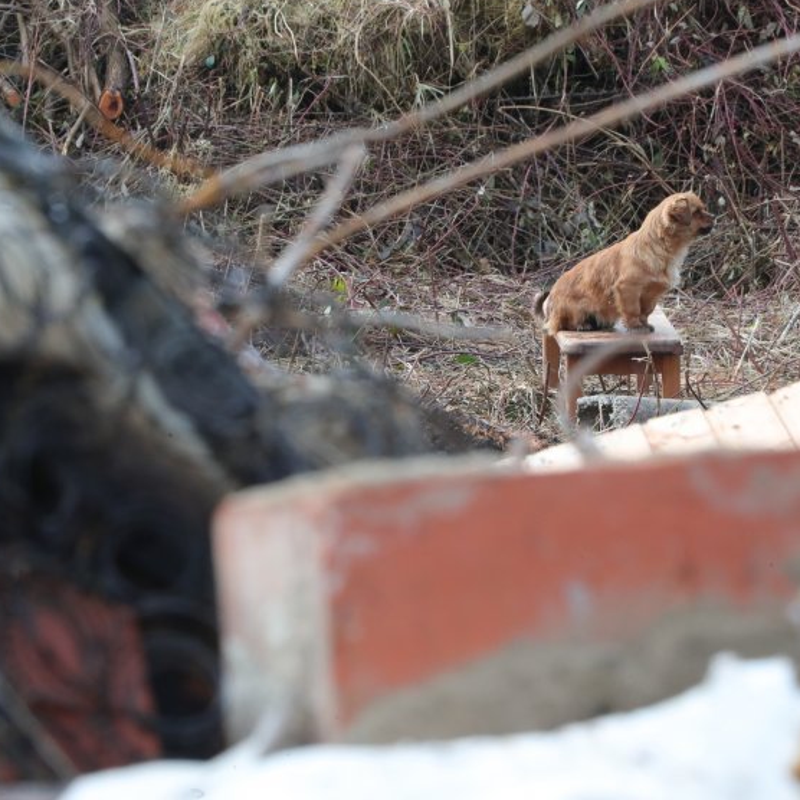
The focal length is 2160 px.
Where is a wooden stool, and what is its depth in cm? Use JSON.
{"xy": [619, 361], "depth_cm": 452.4}
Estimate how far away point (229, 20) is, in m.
6.54
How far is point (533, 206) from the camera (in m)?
6.50
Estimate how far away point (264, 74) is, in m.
6.67
